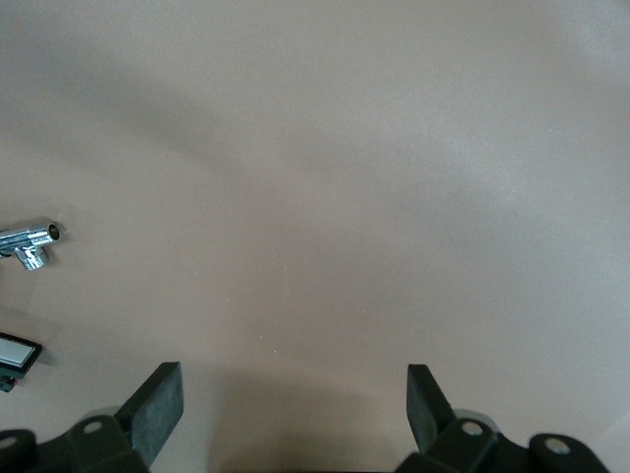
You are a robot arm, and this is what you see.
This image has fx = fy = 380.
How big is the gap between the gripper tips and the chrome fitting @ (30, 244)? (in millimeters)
296
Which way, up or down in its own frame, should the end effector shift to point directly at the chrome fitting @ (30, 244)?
up
